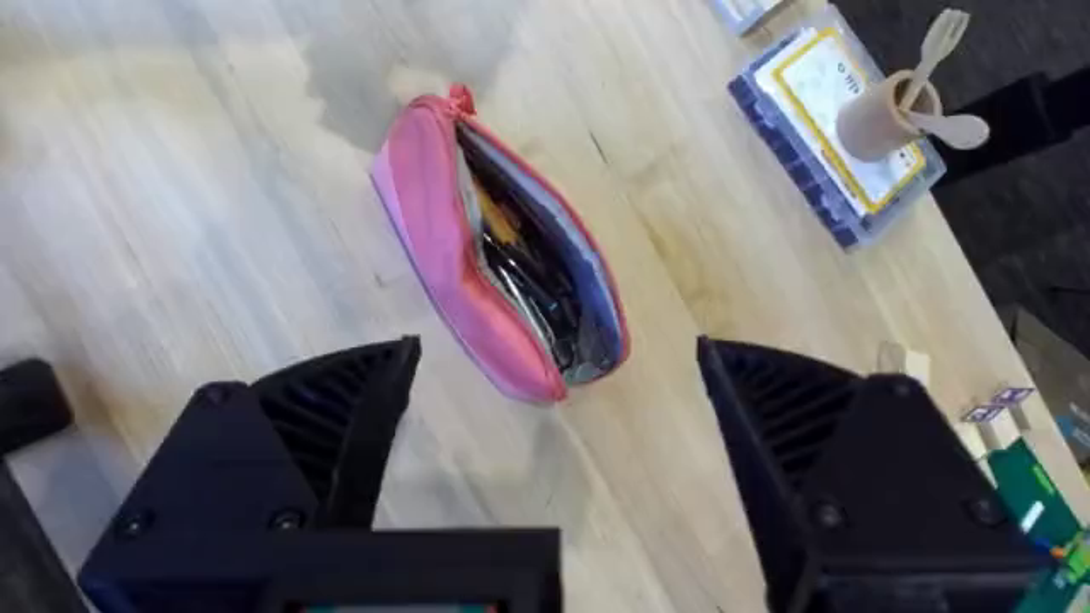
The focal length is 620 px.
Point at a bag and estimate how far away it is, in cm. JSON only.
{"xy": [508, 263], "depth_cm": 43.4}
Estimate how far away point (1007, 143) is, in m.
1.310
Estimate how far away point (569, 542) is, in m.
0.459
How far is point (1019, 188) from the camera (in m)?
1.957
